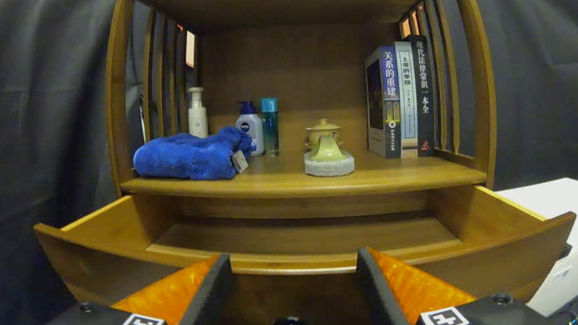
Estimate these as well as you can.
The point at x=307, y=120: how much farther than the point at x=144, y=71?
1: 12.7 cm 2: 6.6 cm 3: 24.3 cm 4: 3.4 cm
3
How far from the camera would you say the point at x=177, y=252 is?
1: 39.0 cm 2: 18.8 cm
1
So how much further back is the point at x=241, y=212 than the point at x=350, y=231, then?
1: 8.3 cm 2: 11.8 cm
1
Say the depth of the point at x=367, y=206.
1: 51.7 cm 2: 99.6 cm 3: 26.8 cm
1
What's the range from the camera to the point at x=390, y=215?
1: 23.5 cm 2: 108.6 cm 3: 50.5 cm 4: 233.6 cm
3
